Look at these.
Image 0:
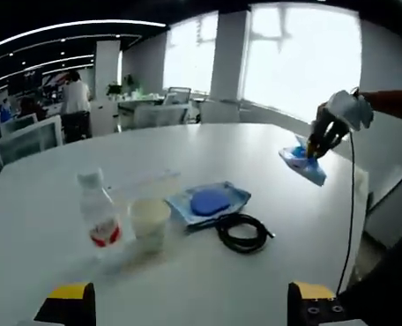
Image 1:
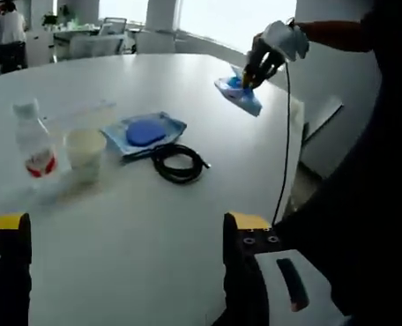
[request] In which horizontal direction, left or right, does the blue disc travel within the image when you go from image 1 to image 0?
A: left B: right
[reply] B
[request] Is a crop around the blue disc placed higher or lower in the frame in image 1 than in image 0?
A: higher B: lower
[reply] A
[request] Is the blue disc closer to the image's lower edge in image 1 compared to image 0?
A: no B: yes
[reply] A
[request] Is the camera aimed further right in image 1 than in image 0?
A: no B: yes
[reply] B
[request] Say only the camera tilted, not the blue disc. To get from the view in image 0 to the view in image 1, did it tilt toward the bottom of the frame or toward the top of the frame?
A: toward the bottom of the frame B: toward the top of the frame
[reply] A
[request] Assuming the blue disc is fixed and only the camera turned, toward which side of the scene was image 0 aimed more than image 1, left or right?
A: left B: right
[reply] A
